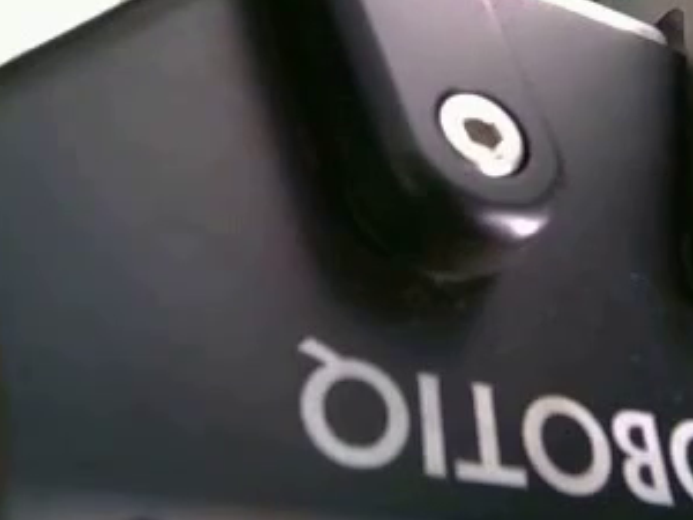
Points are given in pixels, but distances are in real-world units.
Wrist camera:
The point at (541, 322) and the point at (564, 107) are 2.6 centimetres apart.
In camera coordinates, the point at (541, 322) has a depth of 7.6 centimetres.
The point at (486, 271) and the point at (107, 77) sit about 3.4 centimetres from each other.
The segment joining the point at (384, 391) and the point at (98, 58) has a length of 3.4 centimetres.
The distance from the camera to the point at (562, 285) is 7.9 centimetres.
